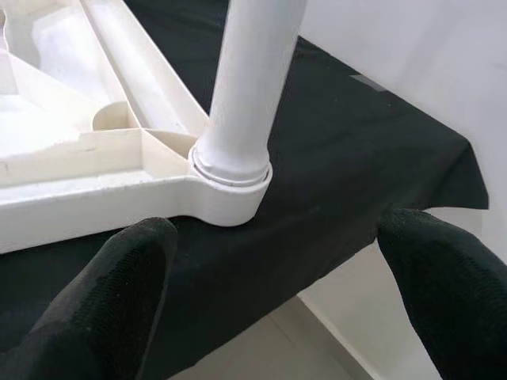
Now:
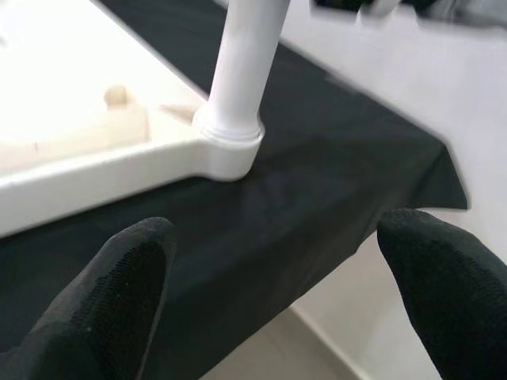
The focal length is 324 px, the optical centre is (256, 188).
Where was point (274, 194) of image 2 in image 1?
hidden
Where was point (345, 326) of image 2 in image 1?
[364, 335]
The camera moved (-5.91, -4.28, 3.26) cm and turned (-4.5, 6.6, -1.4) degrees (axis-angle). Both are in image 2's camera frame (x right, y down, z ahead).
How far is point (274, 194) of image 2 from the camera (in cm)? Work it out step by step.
Match in image 1: hidden, so can't triangulate
Depth ≈ 26.7 cm
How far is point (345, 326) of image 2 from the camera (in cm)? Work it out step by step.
Match in image 1: (364, 335)
Lens distortion: small
With the camera's turn undone = (364, 335) rotated by (4.5, -6.6, 1.4) degrees = (318, 303)
Shift in x = 318 − 345 = -27 px
Pixels from centre = 318 − 256 = 62 px
Depth = (focal length × move right − pixels from centre × move ahead) / shift = (324 × (-5.91) − 62 × 3.26) / (-27) = (-1914.84 − 202.12) / (-27) = -2116.96 / (-27) = 78.4 cm
